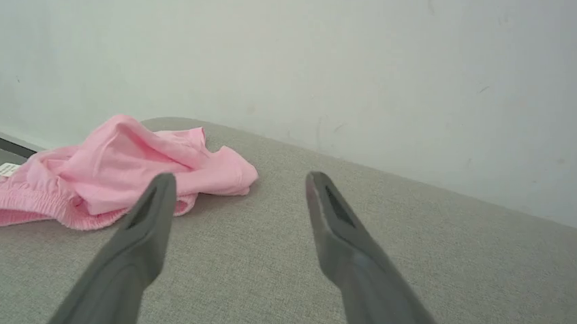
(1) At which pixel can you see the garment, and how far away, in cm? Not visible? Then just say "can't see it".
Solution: [118, 170], 28.1 cm
